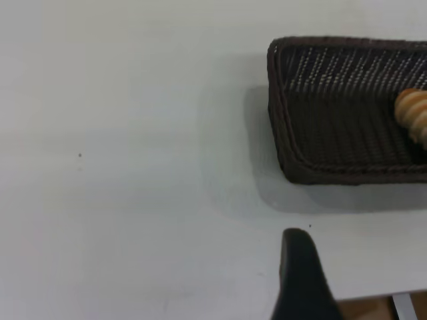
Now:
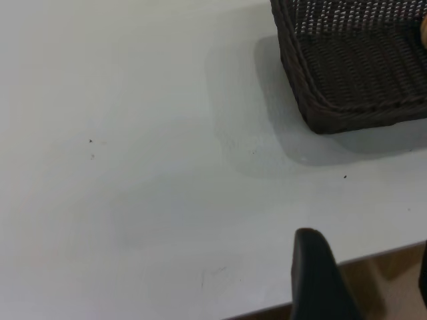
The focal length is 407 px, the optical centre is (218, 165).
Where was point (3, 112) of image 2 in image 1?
[0, 115]
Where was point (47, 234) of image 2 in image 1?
[23, 239]
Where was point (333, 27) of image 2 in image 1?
[319, 89]
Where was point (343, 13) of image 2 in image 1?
[329, 77]
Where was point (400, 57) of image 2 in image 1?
[374, 126]
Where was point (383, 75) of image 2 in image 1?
[356, 139]
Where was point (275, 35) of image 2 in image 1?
[266, 86]
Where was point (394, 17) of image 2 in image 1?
[374, 89]
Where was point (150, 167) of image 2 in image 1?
[133, 189]
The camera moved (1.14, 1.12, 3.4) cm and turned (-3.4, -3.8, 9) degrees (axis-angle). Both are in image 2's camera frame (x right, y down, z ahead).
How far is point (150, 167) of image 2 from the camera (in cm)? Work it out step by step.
Match in image 1: (133, 189)
Lens distortion: small
Without the rotation = (133, 189) rotated by (3.4, 3.8, -9) degrees = (164, 175)
Shift in x = 164 - 150 = 14 px
Pixels from centre = 164 - 218 = -54 px
Depth = (focal length * move right - pixels from centre * move ahead) / shift = (407 * 1.14 - (-54) * 3.4) / 14 = (463.98 - (-183.6)) / 14 = 647.58 / 14 = 46.3 cm
